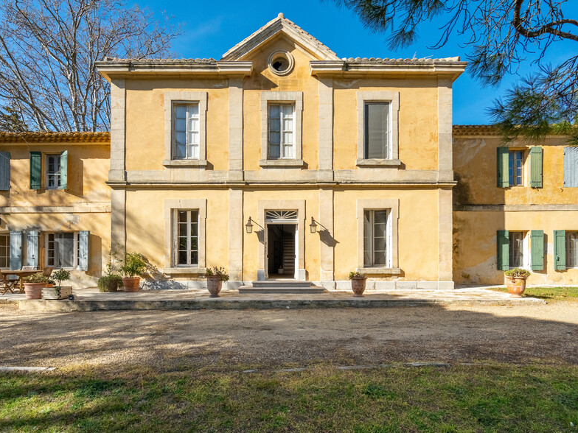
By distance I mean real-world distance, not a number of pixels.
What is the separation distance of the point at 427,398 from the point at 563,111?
4.22 meters

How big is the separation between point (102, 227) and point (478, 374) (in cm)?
1203

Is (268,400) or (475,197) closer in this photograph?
(268,400)

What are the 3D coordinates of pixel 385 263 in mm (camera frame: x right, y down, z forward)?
(3173, 1536, 11827)

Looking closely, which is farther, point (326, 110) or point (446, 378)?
point (326, 110)

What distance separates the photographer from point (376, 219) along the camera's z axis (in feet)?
39.2

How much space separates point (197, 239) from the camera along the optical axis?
458 inches

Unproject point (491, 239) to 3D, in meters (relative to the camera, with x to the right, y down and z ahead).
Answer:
(7.17, 0.82, 12.89)

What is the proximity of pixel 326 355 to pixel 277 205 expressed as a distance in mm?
6918

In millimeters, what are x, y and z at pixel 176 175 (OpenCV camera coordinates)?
(-3647, -1325, 11497)

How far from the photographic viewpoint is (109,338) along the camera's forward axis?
604 centimetres

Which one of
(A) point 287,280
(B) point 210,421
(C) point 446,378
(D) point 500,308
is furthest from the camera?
(A) point 287,280

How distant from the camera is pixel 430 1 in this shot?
15.0 feet

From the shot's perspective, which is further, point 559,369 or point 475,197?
point 475,197

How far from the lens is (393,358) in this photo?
4983 mm

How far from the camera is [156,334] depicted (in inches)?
249

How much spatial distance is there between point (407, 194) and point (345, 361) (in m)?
8.06

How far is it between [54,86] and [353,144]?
1523 centimetres

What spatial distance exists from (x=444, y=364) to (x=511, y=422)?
4.60 ft

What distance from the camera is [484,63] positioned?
5.07 m

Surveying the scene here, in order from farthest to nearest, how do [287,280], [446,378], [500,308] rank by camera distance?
[287,280]
[500,308]
[446,378]

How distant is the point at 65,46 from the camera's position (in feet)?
54.5

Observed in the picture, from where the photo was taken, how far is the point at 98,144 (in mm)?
12443
